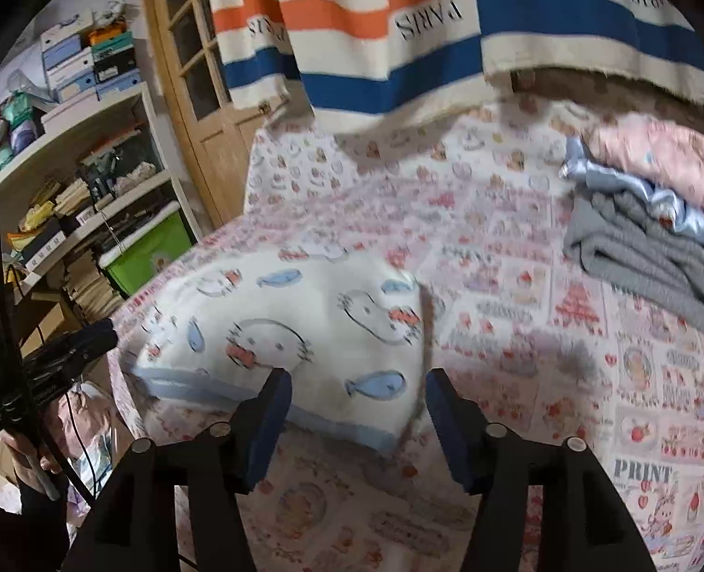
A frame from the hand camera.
- front-most of the green bin located at (x=144, y=255), the point at (x=526, y=234): point at (x=526, y=234)
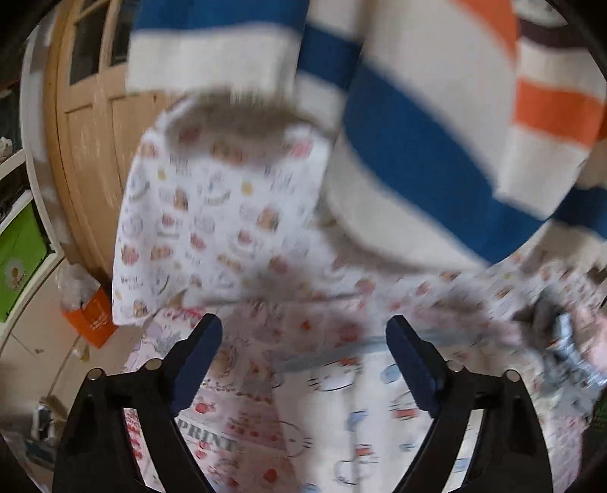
- front-most of the point at (x=398, y=396), the printed white cloth located at (x=213, y=220): point at (x=398, y=396)
